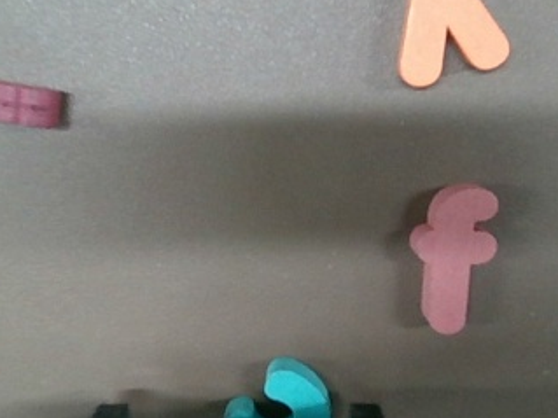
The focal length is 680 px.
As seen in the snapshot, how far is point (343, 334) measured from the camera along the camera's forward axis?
159 mm

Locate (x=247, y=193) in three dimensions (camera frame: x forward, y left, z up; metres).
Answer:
(0.152, 0.007, 0.004)

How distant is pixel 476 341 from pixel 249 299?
54mm

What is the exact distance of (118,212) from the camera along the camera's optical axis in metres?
0.153

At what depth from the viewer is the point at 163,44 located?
145 mm

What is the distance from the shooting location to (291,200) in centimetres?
15.2

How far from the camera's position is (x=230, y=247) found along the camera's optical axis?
0.155 meters

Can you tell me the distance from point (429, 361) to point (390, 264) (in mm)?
25

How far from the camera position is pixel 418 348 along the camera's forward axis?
0.523ft

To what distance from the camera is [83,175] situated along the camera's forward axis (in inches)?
5.96

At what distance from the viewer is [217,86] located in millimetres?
147

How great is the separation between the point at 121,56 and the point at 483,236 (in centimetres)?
8.8

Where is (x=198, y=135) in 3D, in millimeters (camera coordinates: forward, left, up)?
(149, 18, 16)

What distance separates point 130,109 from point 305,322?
0.063 meters

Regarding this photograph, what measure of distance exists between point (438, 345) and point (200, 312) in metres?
0.056

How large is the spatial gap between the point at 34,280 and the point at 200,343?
1.61 inches

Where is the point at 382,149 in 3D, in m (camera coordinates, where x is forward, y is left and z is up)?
(0.149, -0.023, 0.013)

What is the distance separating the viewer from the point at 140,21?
5.66 inches
